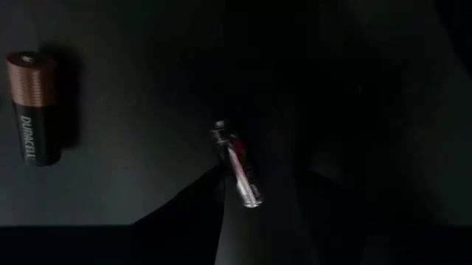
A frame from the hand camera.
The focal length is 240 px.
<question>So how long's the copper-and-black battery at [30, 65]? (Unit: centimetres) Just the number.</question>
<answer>5.1</answer>
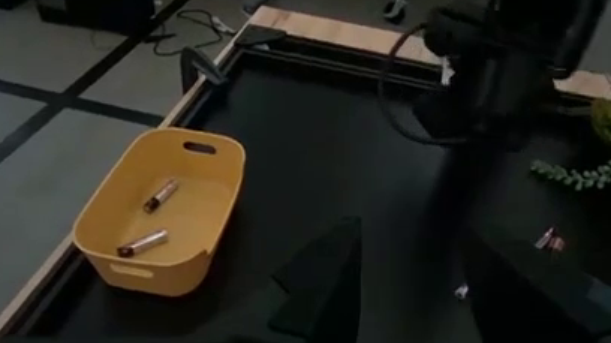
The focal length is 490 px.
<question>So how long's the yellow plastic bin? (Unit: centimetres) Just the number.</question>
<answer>16.0</answer>
